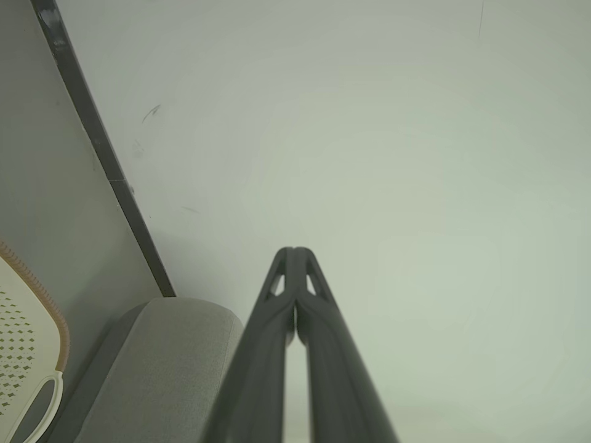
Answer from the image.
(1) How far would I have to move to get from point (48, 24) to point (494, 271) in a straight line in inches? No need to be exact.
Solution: Approximately 51 inches.
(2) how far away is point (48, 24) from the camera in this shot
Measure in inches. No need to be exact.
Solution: That's 24 inches.
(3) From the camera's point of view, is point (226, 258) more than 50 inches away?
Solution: no
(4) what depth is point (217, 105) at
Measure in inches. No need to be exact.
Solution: Point (217, 105) sits about 27 inches away.
